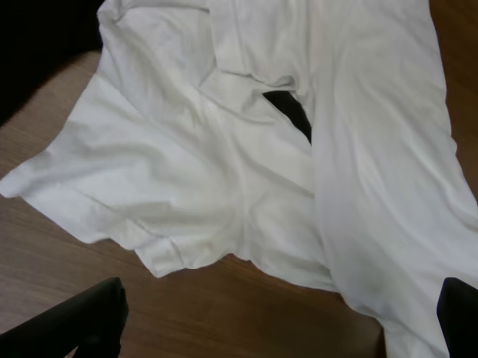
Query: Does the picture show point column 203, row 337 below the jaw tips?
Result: Yes.
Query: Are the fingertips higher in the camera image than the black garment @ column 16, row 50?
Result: No.
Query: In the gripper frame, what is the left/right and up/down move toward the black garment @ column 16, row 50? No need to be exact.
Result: Left 204 mm, up 54 mm.
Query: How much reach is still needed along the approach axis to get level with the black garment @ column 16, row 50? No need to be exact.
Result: 191 mm.
